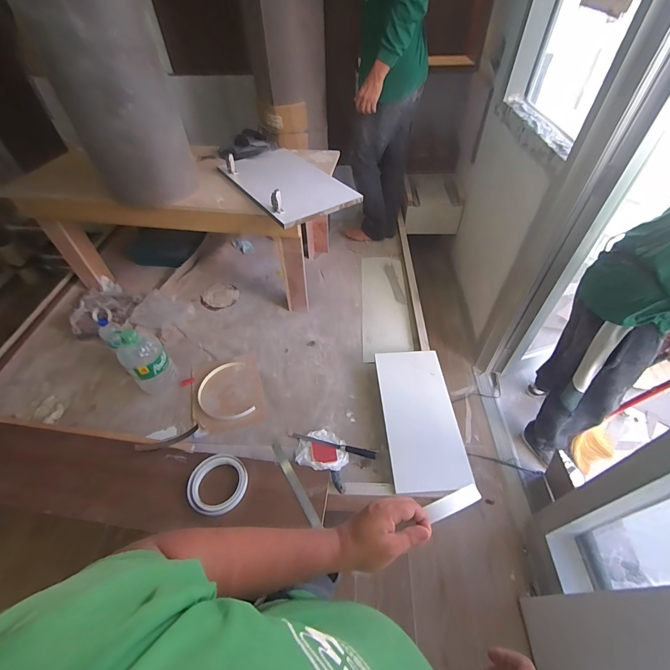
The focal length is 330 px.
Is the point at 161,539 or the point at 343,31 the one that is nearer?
the point at 161,539

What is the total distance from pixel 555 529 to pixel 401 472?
60.7cm

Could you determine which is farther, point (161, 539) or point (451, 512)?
point (451, 512)

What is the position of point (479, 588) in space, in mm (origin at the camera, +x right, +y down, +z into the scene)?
(517, 909, 1193)

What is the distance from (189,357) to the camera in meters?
1.465

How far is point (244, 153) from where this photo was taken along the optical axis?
1.472 meters

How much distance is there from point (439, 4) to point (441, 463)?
2.304 meters

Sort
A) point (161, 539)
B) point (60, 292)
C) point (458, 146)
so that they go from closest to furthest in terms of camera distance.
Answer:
1. point (161, 539)
2. point (60, 292)
3. point (458, 146)

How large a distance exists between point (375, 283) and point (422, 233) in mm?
749

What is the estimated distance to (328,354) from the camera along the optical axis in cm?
147.1

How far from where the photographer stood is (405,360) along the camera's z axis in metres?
1.331

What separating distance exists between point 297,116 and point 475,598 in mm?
2096

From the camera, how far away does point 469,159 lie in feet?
6.267

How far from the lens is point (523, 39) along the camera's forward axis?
1.393 metres

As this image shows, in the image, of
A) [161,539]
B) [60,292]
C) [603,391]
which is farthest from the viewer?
[60,292]

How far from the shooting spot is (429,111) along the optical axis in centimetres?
208.6

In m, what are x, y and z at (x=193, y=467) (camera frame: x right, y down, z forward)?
(-0.468, 0.439, 1.104)

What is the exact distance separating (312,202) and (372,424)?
3.044ft

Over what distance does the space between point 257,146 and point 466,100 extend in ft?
4.461

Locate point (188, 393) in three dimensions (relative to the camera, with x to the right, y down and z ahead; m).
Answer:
(-0.596, 0.237, 1.352)

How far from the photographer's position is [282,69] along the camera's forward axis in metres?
1.390

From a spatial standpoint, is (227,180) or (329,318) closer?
(227,180)

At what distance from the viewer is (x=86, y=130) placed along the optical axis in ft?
3.762
